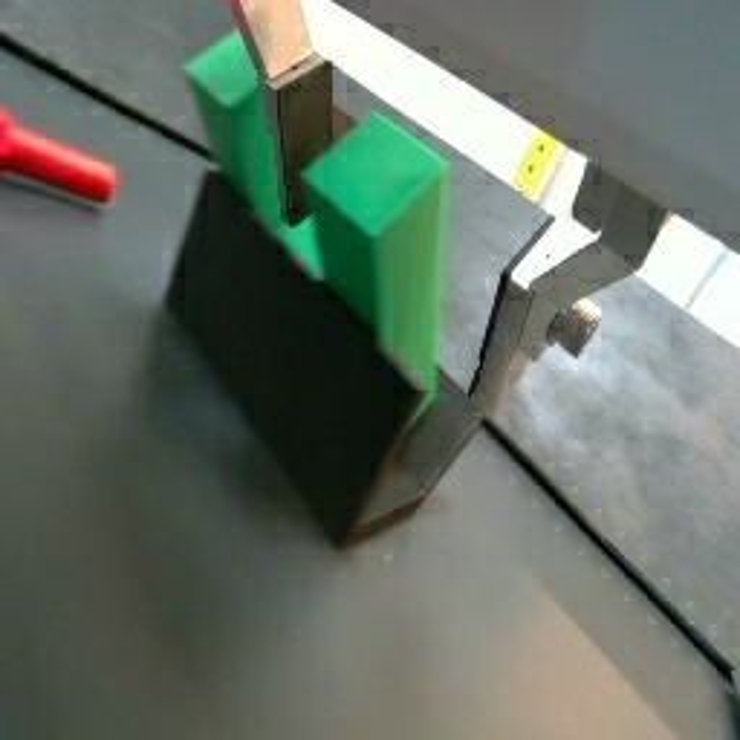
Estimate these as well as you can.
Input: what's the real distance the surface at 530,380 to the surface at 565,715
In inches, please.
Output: 9.5
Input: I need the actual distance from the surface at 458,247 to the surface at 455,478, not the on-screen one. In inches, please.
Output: 9.4
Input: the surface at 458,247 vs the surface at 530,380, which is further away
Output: surface at 458,247
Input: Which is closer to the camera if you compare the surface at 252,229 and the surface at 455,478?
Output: surface at 252,229
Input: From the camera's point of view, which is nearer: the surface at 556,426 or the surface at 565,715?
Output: surface at 565,715
